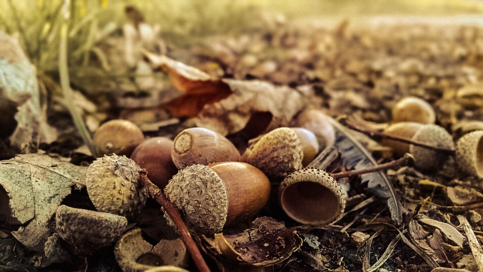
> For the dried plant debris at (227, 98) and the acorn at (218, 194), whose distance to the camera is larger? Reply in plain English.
Out of the dried plant debris at (227, 98) and the acorn at (218, 194), the one further from the camera is the dried plant debris.
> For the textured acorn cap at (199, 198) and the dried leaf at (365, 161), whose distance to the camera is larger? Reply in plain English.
Out of the textured acorn cap at (199, 198) and the dried leaf at (365, 161), the one further from the camera is the dried leaf.
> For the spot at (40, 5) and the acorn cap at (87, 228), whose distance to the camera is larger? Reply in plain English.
Out of the spot at (40, 5) and the acorn cap at (87, 228), the one further from the camera is the spot at (40, 5).
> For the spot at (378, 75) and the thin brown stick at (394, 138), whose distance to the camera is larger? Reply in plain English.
Out of the spot at (378, 75) and the thin brown stick at (394, 138), the one further from the camera is the spot at (378, 75).
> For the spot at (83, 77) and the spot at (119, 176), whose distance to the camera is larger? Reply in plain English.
Out of the spot at (83, 77) and the spot at (119, 176), the one further from the camera is the spot at (83, 77).
